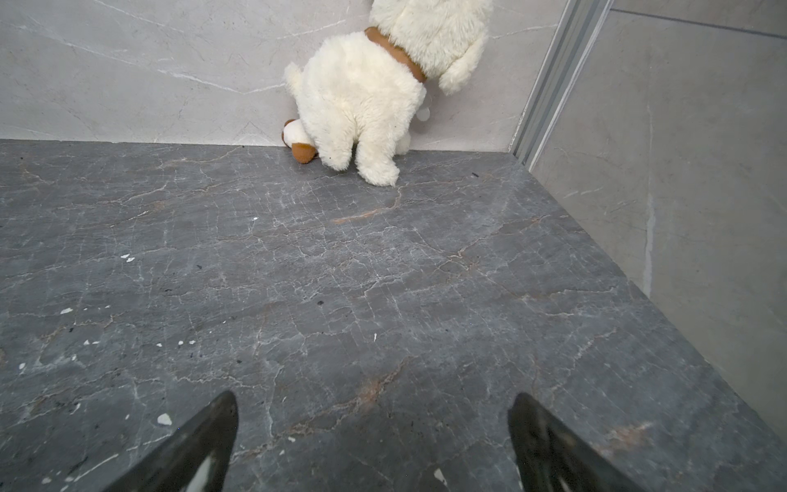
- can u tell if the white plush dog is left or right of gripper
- Left
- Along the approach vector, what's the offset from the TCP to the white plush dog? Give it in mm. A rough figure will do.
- 267 mm
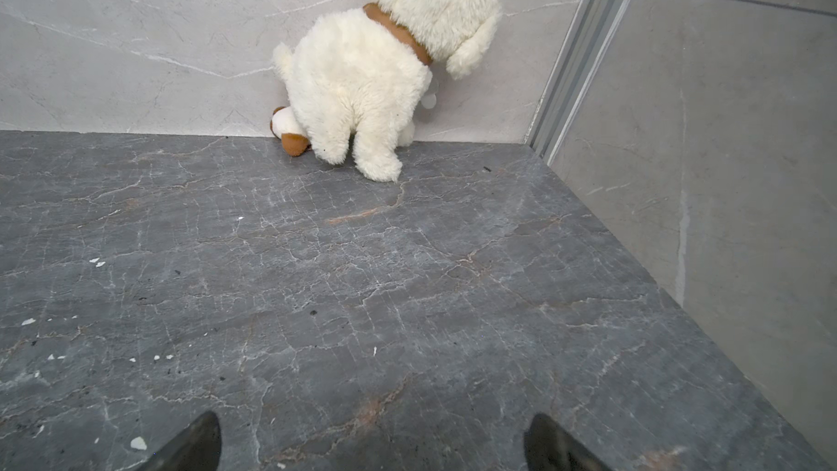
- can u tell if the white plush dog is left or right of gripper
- Left
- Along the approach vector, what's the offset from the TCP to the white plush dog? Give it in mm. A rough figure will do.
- 266 mm
